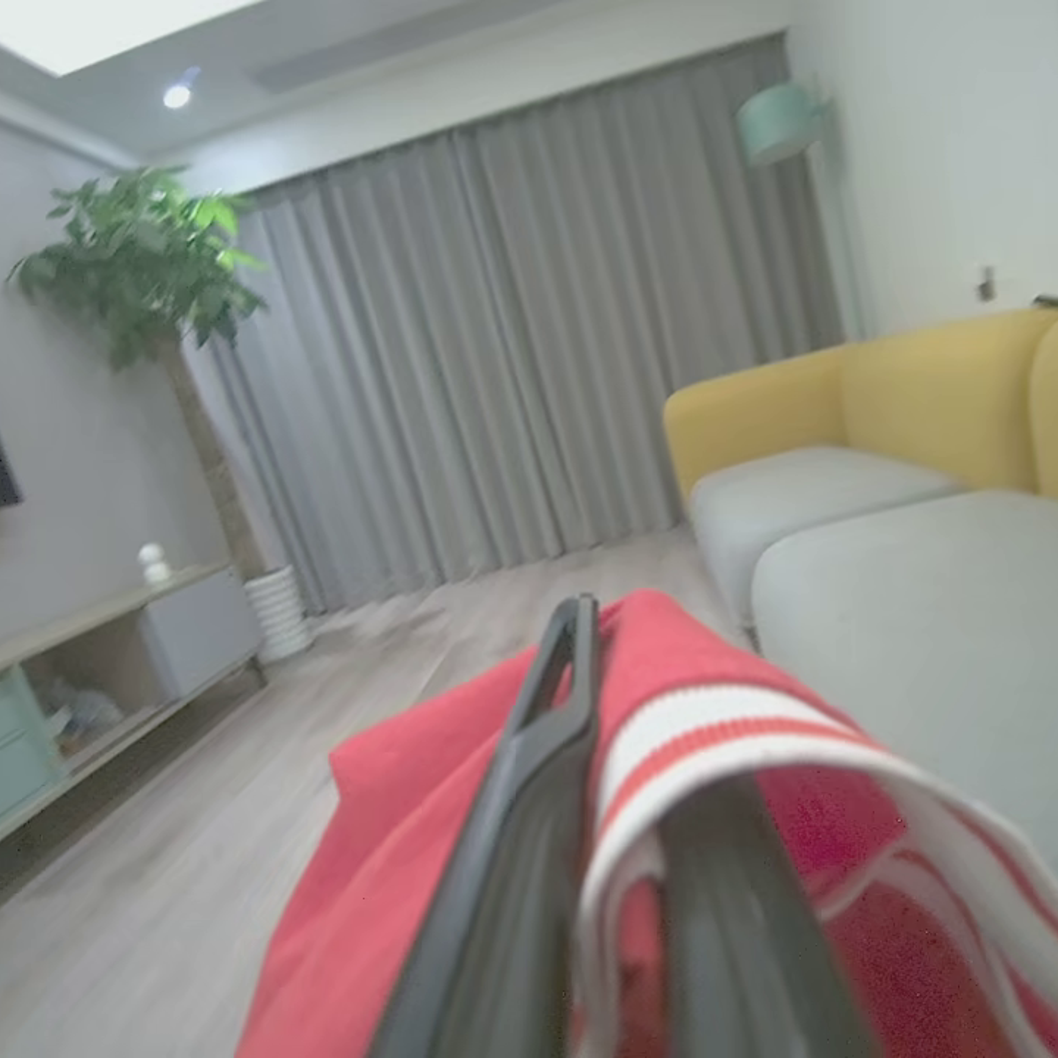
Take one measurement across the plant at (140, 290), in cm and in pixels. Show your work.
True size ≈ 62.4 cm
Edge pixels: (110, 178), (157, 352)
Size in pixels = √((157 − 110)² + (352 − 178)²) = 180 px
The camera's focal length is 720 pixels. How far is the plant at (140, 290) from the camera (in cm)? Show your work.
Depth = focal length × true size / size in pixels = 720 × 62.4 / 180 = 249.6 cm
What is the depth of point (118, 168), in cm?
299.0
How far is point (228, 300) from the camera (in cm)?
269.8
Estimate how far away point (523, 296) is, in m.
3.383
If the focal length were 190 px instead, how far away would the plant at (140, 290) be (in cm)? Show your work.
Depth = focal length × true size / size in pixels = 190 × 62.4 / 180 = 65.9 cm
